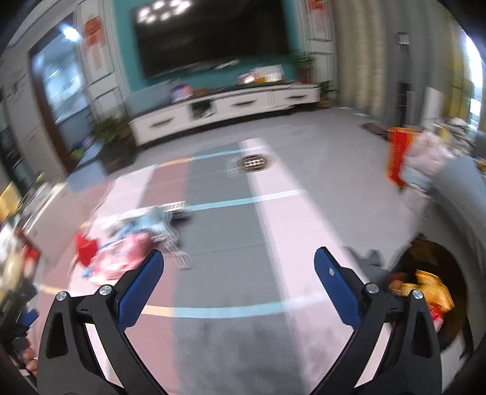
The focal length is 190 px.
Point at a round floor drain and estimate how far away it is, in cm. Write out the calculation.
Pixel: (257, 162)
Edges: (237, 165), (271, 160)
Span in the image = √((271 - 237)² + (165 - 160)²) = 34 px
True span ≈ 8.6 cm
Depth = focal length · true span / span in the image = 190 · 8.6 / 34 = 48.1 cm
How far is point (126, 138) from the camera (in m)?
1.598
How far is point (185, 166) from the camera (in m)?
0.498
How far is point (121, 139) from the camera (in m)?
1.603
